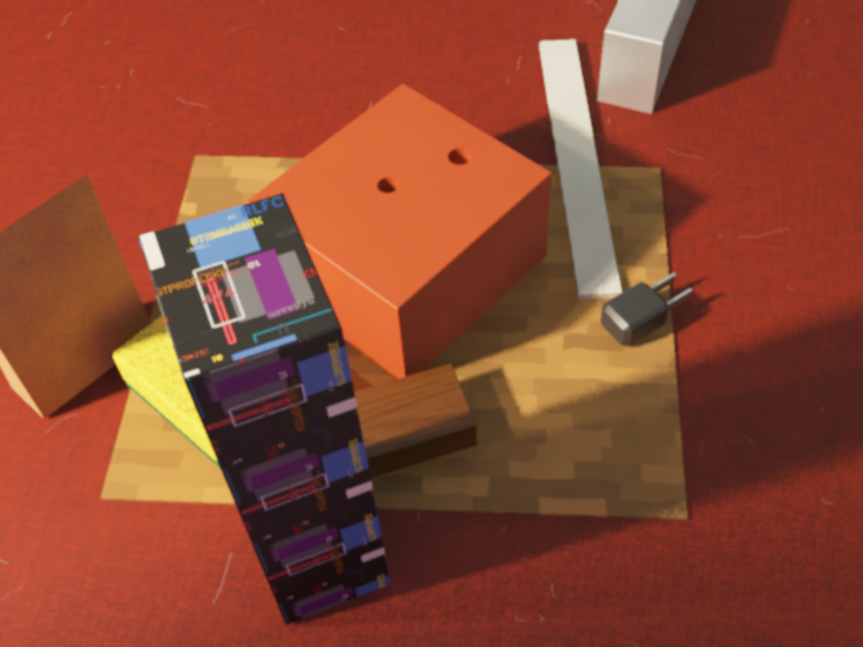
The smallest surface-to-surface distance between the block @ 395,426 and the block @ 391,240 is 0.6 cm.
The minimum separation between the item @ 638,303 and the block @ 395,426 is 8.4 cm.
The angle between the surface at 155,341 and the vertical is 90°.
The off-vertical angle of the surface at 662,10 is 90°.
